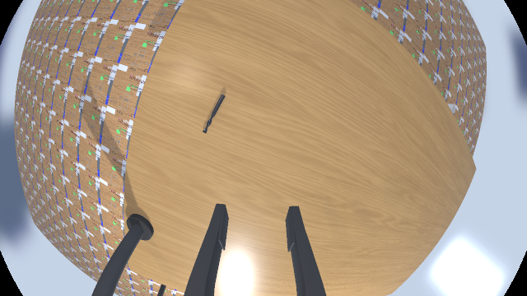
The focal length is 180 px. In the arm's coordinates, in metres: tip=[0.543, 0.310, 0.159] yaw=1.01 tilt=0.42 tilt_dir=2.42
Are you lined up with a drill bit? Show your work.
Drill bit: at (214, 112)
Going straight down, the gripper lands at: (250, 140)
Offset right in the image ≈ -0.074 m
Offset up in the image ≈ 0.060 m
Image right, in the arm's axes = (cos(yaw), sin(yaw)) = (cos(1.01), sin(1.01)) = (0.532, 0.847)
Image up, in the arm's axes = (-sin(yaw), cos(yaw)) = (-0.847, 0.532)
Move = offset right * image right + offset up * image up = -0.074 * (0.532, 0.847) + 0.060 * (-0.847, 0.532) = (-0.090, -0.031) m
Goal = tip + move = (0.543, 0.310) + (-0.090, -0.031) = (0.453, 0.279) m
Distance to move = sqrt((-0.090)^2 + (-0.031)^2) = 0.095 m
Lined up (within 0.02 m)? 0.095 >= 0.02, so no
